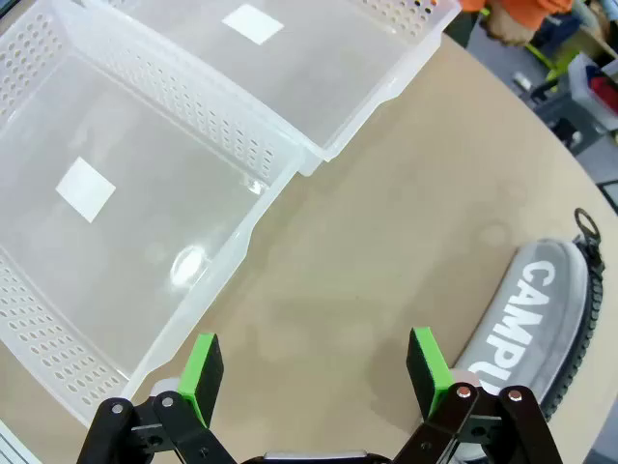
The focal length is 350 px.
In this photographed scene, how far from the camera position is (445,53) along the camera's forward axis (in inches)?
12.63

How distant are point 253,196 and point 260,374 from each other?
13.4 cm

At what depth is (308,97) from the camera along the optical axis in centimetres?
28.3

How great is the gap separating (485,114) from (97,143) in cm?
36.7

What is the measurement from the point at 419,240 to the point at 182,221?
0.621 ft

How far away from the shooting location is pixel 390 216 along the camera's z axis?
0.282m

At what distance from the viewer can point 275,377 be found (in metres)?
0.248

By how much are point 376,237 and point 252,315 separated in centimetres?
11.4

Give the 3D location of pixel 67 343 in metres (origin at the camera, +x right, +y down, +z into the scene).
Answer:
(-0.179, 0.078, 0.206)

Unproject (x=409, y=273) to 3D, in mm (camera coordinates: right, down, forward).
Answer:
(80, 29, 277)

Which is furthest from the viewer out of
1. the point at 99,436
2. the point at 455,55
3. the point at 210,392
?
the point at 455,55

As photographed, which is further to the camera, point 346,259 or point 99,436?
point 346,259

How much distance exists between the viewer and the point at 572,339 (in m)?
0.192

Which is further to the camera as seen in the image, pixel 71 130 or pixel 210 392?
pixel 71 130

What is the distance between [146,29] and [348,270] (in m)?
0.234

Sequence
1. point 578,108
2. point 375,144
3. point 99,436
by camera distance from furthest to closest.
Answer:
point 578,108 → point 375,144 → point 99,436

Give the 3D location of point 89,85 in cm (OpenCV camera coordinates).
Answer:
(-20.1, -13.8, 25.4)

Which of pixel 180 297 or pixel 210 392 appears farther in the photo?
pixel 180 297

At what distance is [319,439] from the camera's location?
244 mm

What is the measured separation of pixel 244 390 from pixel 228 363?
23 mm

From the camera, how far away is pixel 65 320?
0.737 feet

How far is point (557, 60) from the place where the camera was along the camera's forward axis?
1.570 metres

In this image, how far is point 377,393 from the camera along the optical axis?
0.257 meters
